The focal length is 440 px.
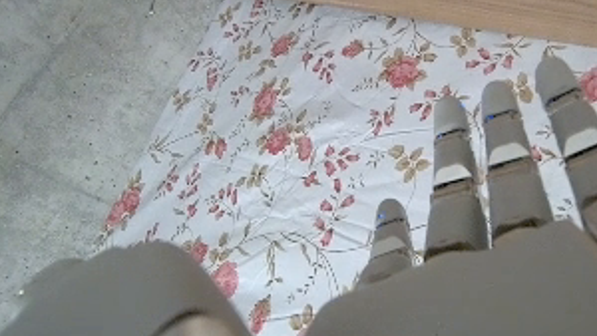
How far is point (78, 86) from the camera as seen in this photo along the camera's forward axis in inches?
40.00

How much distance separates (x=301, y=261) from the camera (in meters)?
0.656

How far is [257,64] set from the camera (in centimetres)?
92.2

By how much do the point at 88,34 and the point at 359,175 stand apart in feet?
2.197

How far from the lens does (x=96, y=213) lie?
3.683 ft

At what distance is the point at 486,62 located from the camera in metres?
0.600

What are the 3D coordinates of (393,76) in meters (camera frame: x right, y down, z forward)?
(0.155, -0.137, 0.696)

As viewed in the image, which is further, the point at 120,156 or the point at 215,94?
the point at 120,156

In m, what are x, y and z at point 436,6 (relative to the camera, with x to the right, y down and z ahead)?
(0.212, -0.226, 0.637)

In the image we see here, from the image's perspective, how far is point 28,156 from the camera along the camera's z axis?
994mm

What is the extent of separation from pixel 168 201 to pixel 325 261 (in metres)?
0.400

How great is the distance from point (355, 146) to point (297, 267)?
0.187 metres

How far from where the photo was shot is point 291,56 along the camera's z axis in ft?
2.859

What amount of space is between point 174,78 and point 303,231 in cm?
63.0

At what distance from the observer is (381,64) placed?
72.1 cm

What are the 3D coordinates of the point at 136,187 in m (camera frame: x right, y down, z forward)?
(-0.322, 0.034, 0.995)

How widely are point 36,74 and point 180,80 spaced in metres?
0.257

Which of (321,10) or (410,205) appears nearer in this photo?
(410,205)

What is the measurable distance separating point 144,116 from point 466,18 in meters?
0.792

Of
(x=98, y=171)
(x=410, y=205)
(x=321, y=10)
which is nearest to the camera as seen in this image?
(x=410, y=205)

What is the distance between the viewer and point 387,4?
71.3 centimetres

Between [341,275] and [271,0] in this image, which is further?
[271,0]

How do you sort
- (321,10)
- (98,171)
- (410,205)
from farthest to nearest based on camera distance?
(98,171) > (321,10) > (410,205)
